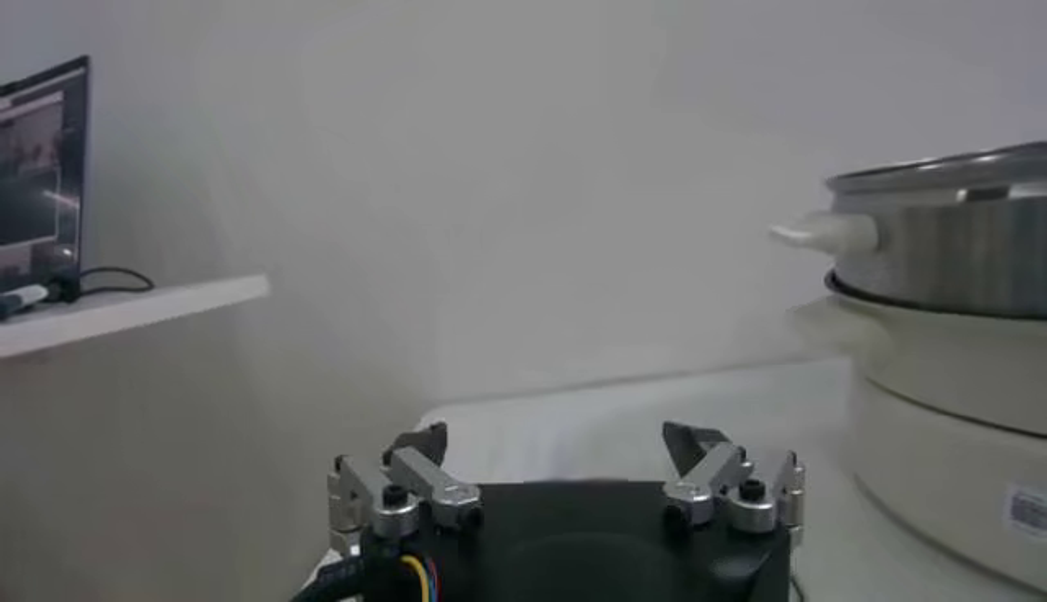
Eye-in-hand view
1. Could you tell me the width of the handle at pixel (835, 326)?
roughly 26 millimeters
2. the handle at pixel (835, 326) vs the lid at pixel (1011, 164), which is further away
the handle
